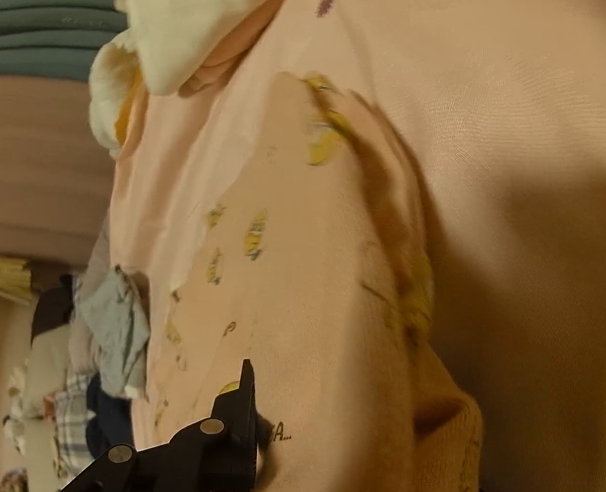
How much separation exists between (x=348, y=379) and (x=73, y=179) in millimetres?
1447

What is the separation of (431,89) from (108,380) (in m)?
0.734

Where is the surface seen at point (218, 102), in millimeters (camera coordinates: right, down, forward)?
(-86, -161, 295)

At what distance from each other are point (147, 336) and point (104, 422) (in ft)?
1.122

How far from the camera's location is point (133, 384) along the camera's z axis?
0.475m

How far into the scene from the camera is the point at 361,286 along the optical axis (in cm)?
7.5

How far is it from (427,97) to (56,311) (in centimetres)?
151.6

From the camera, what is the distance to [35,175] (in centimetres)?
91.7

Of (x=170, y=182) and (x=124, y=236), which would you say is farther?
(x=124, y=236)

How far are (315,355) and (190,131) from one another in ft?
1.281

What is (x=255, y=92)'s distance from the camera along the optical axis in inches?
8.46

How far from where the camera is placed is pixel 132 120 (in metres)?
0.408

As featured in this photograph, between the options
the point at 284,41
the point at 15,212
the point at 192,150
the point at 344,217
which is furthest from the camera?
the point at 15,212

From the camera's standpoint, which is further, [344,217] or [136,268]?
[136,268]

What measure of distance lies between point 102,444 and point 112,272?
1.581ft

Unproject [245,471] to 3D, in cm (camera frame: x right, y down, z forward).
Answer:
(-1.3, 5.6, 5.9)

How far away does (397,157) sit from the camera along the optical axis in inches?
3.91

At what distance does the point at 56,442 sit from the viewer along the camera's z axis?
1.897 feet

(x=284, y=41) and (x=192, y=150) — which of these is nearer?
(x=284, y=41)

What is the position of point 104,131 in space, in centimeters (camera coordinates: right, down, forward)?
(-44.6, -28.9, 55.7)

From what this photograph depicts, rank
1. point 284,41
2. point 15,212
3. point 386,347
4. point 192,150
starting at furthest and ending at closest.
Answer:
point 15,212 → point 192,150 → point 284,41 → point 386,347

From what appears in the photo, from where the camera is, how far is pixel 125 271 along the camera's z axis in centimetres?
53.5

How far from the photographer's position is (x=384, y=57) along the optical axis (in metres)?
0.108
